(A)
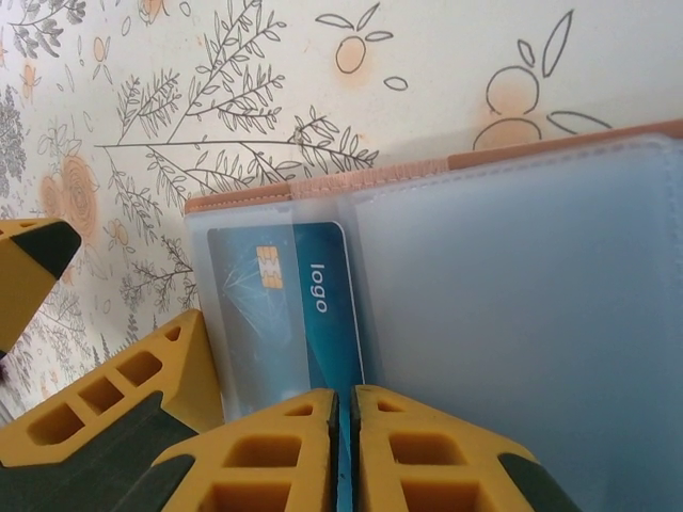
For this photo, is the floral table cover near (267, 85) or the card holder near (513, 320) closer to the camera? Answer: The card holder.
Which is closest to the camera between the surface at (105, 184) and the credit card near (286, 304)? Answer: The credit card near (286, 304).
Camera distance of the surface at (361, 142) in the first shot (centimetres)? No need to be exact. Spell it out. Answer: Ten centimetres.
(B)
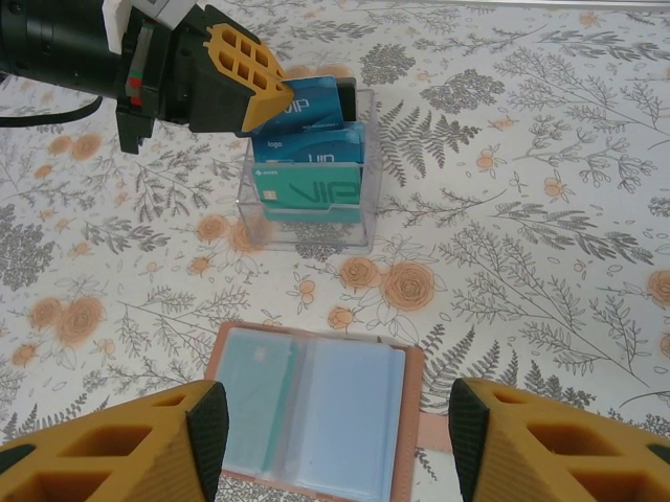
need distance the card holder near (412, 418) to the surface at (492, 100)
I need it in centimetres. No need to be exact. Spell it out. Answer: Twenty-nine centimetres.
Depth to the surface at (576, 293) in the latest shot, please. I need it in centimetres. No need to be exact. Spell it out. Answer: Twenty-nine centimetres.
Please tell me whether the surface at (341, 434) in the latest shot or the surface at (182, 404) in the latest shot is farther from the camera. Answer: The surface at (341, 434) in the latest shot.
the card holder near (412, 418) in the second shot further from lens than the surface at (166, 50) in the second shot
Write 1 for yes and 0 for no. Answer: 1
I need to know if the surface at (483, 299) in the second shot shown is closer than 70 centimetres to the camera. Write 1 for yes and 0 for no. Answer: 1
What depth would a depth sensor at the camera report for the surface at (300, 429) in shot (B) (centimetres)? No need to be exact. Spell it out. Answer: Twenty-eight centimetres.
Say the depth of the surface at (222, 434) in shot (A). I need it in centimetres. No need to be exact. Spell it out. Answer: Seven centimetres.
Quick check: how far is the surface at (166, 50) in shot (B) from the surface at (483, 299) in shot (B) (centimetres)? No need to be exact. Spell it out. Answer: Twenty-six centimetres.
